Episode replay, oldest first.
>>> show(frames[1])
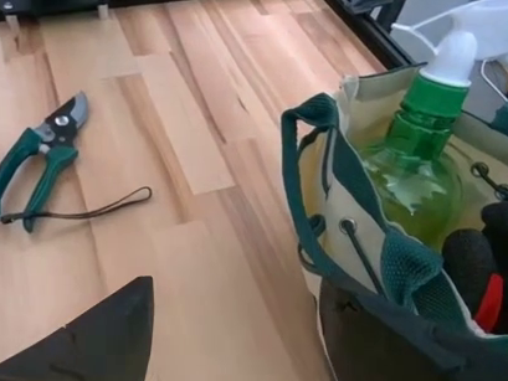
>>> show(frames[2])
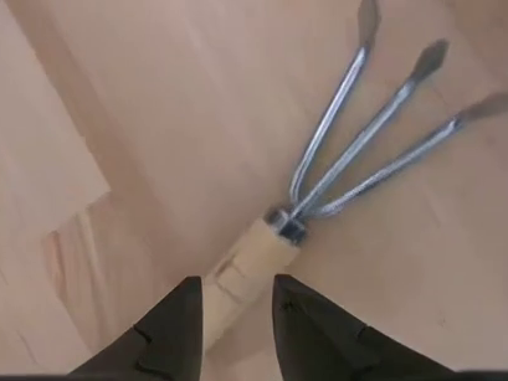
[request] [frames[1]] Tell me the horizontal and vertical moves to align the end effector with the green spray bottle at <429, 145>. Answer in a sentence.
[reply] To face the green spray bottle at <429, 145> head-on, the hand should translate 12.0cm to the right and 1.6cm up.
